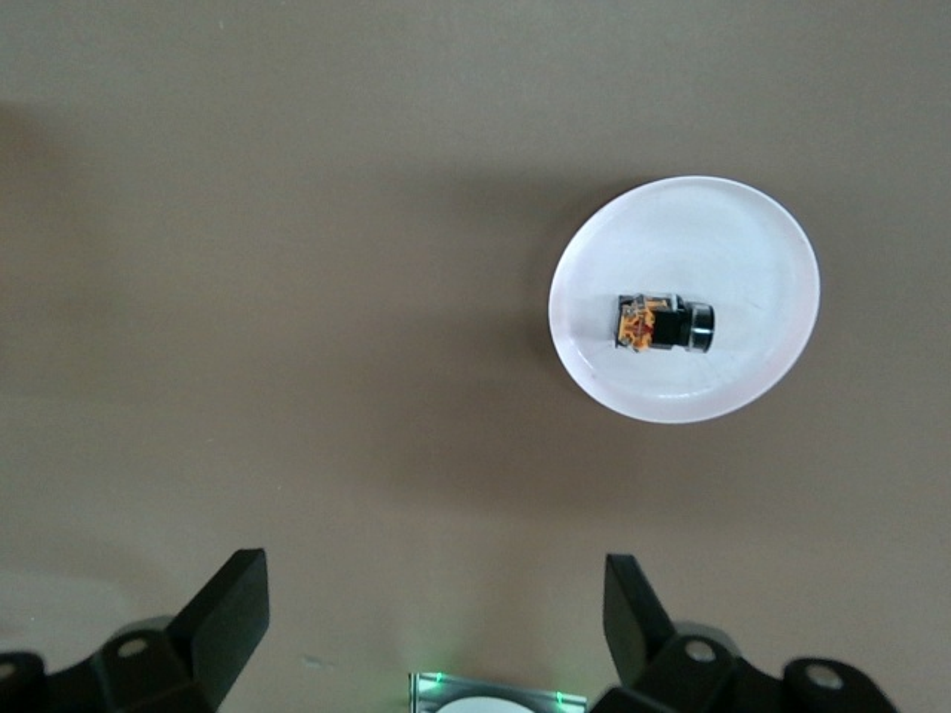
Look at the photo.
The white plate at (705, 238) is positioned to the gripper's right.
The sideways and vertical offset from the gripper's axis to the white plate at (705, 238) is 17.0 centimetres right and 11.5 centimetres up.
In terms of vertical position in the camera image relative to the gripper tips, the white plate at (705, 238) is further up.
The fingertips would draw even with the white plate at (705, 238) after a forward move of 24.8 centimetres.
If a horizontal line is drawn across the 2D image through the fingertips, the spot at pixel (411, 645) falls below it.
